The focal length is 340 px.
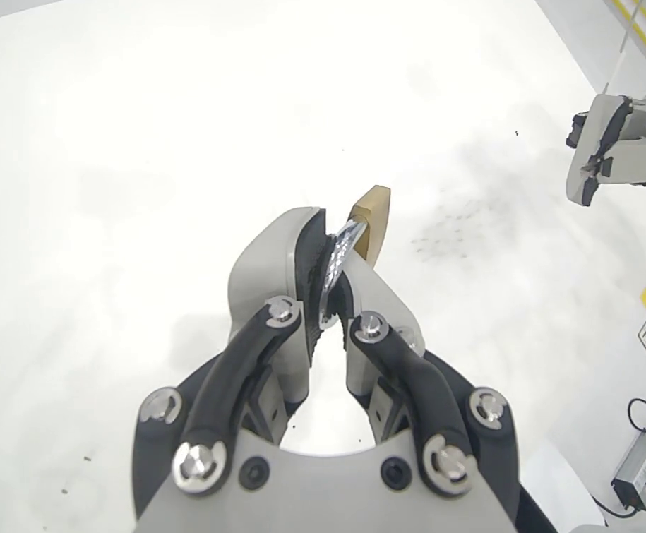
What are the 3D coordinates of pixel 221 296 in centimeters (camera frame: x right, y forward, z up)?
(-8.1, 27.5, -2.4)

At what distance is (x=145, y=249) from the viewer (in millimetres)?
264

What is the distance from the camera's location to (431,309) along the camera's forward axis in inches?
12.96

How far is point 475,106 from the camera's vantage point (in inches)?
15.69

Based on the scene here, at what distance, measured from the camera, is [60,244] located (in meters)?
0.246

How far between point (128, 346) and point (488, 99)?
0.475m

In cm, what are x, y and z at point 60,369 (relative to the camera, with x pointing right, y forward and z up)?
(-18.1, 23.5, -7.1)

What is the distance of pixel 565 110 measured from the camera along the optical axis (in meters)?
0.459

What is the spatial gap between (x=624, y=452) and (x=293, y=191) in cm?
186.2

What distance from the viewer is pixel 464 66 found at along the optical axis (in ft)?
1.333

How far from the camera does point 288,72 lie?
0.327 metres

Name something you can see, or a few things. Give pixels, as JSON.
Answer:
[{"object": "brass-coloured block padlock", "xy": [373, 220]}]

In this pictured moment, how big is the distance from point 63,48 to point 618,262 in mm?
674

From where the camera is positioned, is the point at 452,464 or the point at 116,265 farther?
the point at 116,265

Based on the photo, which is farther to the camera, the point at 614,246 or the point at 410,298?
the point at 614,246

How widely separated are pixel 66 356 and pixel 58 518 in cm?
10.5

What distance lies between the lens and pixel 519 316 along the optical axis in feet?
1.192

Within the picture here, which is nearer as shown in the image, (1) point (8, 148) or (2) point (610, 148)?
(2) point (610, 148)
